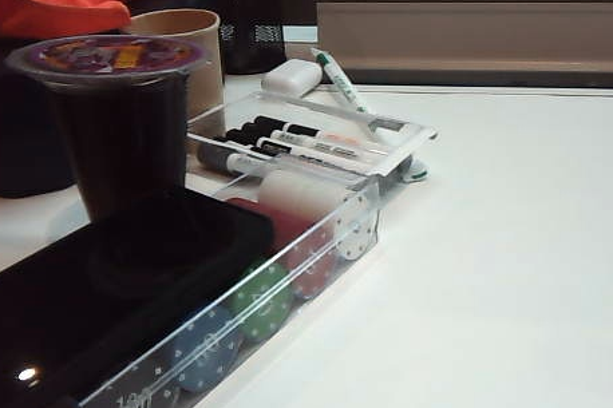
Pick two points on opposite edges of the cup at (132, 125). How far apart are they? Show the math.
Physical span ≈ 9.2 cm
Endpoints: (96, 36), (159, 190)
Apparent span = sqrt((159 - 96)^2 + (190 - 36)^2) = 166 px
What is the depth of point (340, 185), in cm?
33.3
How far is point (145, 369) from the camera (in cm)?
23.1
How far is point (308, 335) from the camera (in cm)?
29.7
